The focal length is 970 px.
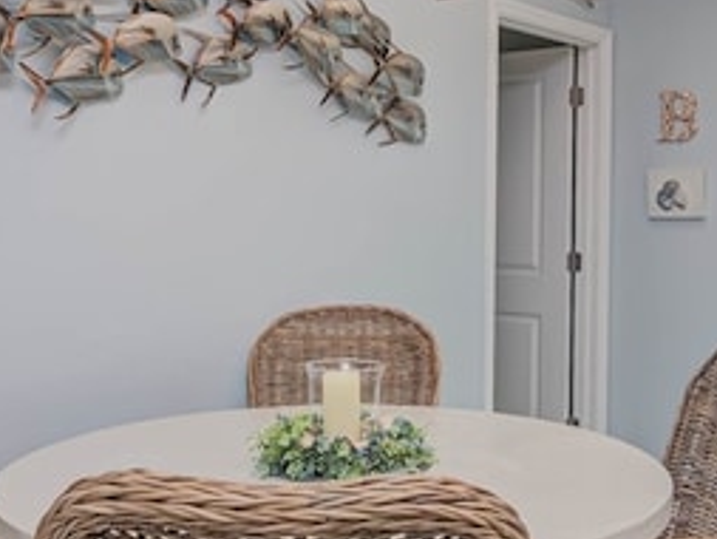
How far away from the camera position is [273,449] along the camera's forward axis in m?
1.66

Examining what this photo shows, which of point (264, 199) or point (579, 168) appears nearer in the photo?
point (264, 199)

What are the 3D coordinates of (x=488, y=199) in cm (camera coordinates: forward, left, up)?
(365, -50, 27)

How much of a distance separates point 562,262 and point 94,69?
96.5 inches

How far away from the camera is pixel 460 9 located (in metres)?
3.48

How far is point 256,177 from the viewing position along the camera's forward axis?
9.54 feet

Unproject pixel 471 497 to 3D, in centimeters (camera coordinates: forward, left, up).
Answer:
(91, -11, -21)

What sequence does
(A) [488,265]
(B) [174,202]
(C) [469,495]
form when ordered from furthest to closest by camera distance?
1. (A) [488,265]
2. (B) [174,202]
3. (C) [469,495]

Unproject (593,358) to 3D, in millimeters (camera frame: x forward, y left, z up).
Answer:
(4215, -1042, -387)

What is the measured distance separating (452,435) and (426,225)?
1.48 m

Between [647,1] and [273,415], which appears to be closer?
[273,415]

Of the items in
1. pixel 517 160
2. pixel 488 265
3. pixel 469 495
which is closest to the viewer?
pixel 469 495

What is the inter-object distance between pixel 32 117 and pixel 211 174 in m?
0.54

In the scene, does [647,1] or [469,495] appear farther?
[647,1]

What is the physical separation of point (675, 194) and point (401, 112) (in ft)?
4.61

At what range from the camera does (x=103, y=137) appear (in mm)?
2554

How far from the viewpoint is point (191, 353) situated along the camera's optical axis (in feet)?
9.12

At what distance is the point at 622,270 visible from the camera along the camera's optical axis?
4.20 metres

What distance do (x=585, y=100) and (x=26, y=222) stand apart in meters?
2.60

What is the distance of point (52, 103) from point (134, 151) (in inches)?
9.9

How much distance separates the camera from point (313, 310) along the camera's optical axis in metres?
2.89

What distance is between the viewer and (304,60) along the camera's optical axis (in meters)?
2.97

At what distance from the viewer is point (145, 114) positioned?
8.64ft
